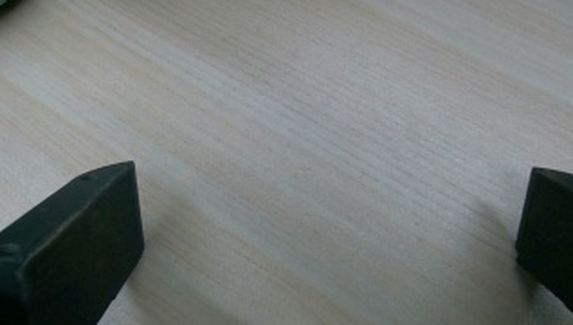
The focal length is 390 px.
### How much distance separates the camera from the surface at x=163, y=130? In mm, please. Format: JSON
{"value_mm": 139}

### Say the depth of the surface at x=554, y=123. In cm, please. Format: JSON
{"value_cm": 13.8}

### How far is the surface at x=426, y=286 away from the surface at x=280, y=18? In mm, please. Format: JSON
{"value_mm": 112}

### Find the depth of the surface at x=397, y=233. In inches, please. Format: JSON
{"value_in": 4.9}

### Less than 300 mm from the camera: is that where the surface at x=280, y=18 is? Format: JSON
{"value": true}

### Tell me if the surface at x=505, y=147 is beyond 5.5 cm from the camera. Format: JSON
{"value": true}

